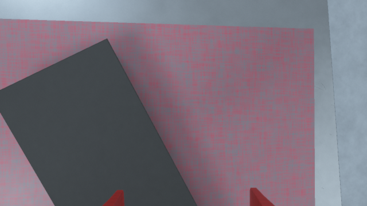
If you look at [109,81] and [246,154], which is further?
[246,154]

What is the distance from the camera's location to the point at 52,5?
0.280m

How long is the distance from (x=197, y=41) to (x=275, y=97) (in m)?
0.107

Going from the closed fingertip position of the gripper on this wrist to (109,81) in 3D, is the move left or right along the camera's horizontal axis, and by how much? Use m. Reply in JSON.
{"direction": "left", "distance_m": 0.063}

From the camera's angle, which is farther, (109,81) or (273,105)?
(273,105)

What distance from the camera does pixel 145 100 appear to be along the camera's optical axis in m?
0.292

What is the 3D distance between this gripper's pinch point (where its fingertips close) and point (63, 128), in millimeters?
129

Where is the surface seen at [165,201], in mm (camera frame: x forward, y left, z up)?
(242, 15, -84)

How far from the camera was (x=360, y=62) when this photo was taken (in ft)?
3.508

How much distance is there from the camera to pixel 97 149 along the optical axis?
0.233 m

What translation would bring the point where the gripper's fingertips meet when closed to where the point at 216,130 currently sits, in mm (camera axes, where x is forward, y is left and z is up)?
(150, -34, 24)

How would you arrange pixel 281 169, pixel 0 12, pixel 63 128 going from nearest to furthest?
pixel 63 128, pixel 0 12, pixel 281 169

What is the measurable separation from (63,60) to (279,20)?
23.0 centimetres

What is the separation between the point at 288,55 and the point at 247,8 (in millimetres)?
70

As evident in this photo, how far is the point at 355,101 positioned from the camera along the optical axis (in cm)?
106.7

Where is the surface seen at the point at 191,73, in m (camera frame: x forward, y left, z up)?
(0.299, -0.008, 0.031)

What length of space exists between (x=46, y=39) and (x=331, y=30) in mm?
1052

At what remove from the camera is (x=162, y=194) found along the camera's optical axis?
242 millimetres

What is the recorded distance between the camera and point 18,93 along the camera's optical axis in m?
0.224

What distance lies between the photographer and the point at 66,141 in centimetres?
22.9

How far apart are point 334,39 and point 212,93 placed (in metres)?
0.946

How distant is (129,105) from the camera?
237 mm

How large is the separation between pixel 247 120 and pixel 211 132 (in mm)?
42

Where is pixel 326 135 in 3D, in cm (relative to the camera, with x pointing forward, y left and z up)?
(32.7, -16.5, -3.8)

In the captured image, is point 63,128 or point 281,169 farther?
point 281,169

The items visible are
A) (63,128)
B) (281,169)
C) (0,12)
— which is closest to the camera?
(63,128)
